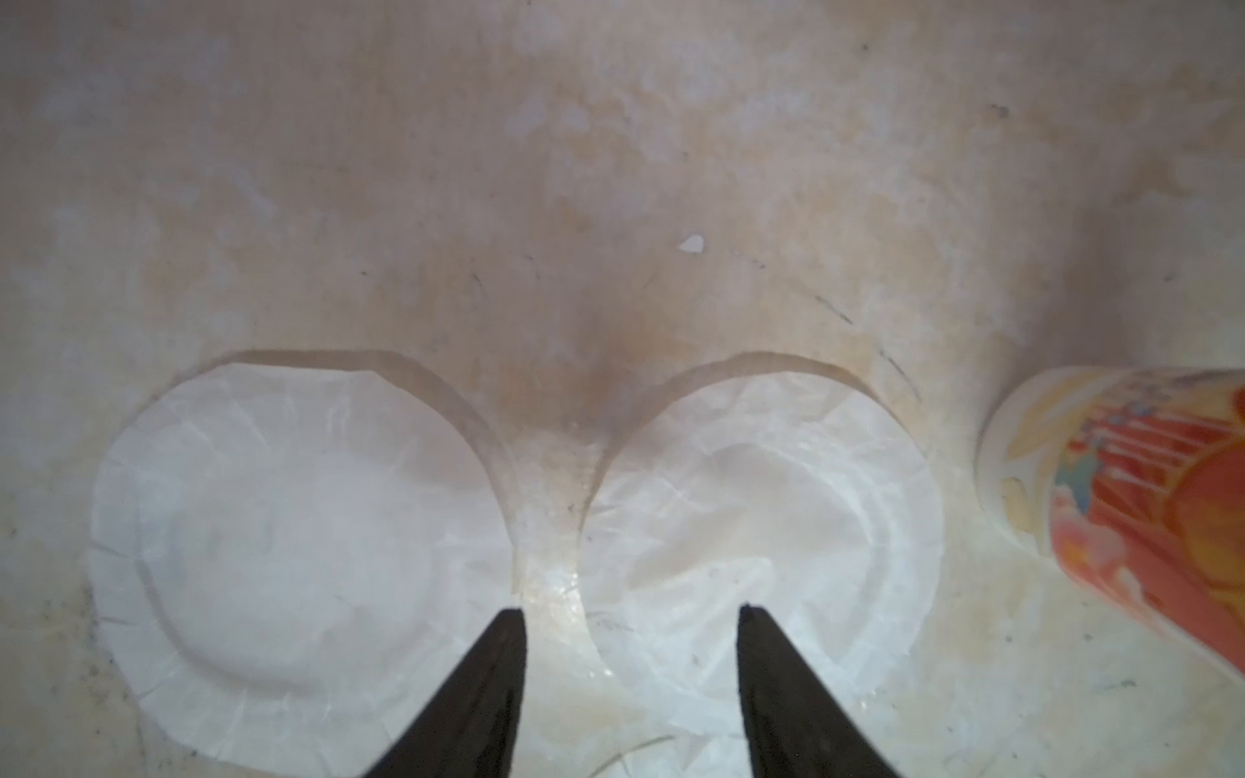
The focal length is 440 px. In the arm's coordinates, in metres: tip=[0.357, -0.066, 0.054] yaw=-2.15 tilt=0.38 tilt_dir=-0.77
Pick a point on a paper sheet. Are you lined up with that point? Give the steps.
Paper sheet: pixel (300, 555)
Spot straight below the gripper: (618, 540)
Offset right in the image ≈ -0.096 m
Offset up in the image ≈ -0.001 m
Image right, in the arm's axes = (cos(yaw), sin(yaw)) = (cos(-2.15), sin(-2.15)) = (-0.547, -0.837)
Image up, in the arm's axes = (-sin(yaw), cos(yaw)) = (0.837, -0.547)
Move = offset right * image right + offset up * image up = -0.096 * (-0.547, -0.837) + (-0.001) * (0.837, -0.547) = (0.052, 0.081) m
Goal = tip + move = (0.357, -0.066) + (0.052, 0.081) = (0.409, 0.015) m
Distance to move = sqrt(0.052^2 + 0.081^2) = 0.096 m
Lined up (within 0.02 m)? 0.096 >= 0.02, so no
